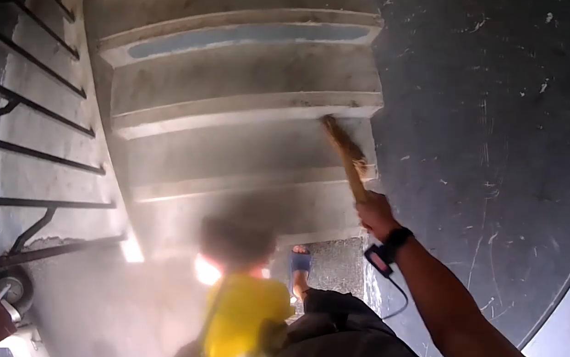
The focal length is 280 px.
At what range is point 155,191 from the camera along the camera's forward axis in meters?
1.105

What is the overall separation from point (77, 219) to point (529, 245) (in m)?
1.848

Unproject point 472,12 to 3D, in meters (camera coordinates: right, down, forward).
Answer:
(0.442, -0.397, 0.462)

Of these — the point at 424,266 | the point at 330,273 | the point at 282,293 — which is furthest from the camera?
the point at 330,273

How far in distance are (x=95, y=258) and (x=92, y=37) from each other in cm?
101.8

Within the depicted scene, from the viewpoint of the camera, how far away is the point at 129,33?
0.758 metres

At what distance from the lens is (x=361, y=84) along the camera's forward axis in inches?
39.45

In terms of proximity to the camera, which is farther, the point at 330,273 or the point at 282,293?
the point at 330,273

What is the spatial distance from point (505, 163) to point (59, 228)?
1.979 m

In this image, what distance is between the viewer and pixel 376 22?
870 millimetres

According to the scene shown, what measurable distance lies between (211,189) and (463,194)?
2.993ft

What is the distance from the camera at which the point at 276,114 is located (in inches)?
40.68

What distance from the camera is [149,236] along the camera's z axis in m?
1.144

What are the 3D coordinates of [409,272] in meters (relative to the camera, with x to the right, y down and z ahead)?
(0.215, 0.152, 0.427)

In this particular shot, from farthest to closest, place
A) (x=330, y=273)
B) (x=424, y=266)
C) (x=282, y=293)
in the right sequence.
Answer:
(x=330, y=273) → (x=282, y=293) → (x=424, y=266)

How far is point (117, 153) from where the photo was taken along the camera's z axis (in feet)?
3.297

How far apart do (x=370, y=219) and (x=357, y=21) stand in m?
0.732

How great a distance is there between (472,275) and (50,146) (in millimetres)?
1988

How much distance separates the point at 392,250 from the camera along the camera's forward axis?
47.4cm

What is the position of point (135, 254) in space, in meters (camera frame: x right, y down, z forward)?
(-0.687, 0.337, 1.128)

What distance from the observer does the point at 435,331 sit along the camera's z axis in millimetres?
338

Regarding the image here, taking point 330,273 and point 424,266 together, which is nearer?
point 424,266
